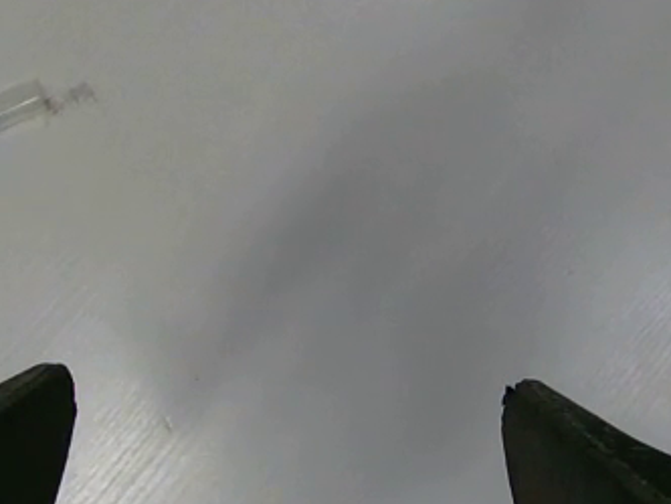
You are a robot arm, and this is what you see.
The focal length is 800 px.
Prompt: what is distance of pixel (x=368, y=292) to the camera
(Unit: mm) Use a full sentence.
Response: Relative to the camera, pixel (x=368, y=292) sits at a depth of 365 mm.

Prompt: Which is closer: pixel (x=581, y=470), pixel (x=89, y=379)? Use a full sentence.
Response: From the camera's viewpoint, the closer of pixel (x=581, y=470) and pixel (x=89, y=379) is pixel (x=581, y=470).

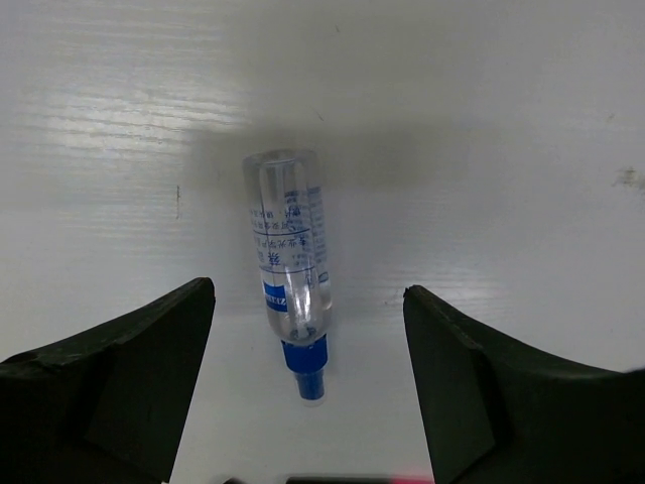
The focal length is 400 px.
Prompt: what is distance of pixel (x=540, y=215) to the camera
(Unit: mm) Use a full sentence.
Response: Relative to the camera, pixel (x=540, y=215) sits at a depth of 210 mm.

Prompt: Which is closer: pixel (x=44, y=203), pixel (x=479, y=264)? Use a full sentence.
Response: From the camera's viewpoint, the closer of pixel (x=44, y=203) and pixel (x=479, y=264) is pixel (x=44, y=203).

